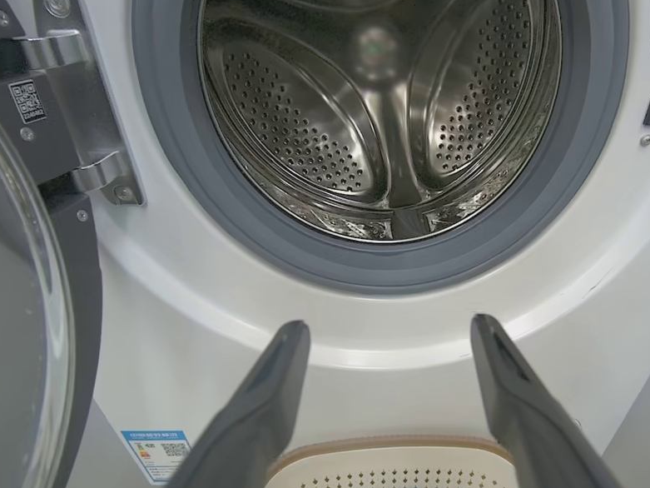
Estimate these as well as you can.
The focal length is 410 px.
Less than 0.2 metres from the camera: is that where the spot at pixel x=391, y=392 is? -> Nope.
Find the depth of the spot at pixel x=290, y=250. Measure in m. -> It's roughly 0.345 metres from the lens.
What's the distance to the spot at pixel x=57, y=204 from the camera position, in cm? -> 26.9 centimetres, roughly.
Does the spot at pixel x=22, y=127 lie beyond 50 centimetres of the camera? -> Nope.
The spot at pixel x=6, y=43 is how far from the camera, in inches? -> Somewhere near 9.2 inches.
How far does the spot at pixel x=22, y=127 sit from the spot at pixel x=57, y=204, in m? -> ~0.047 metres
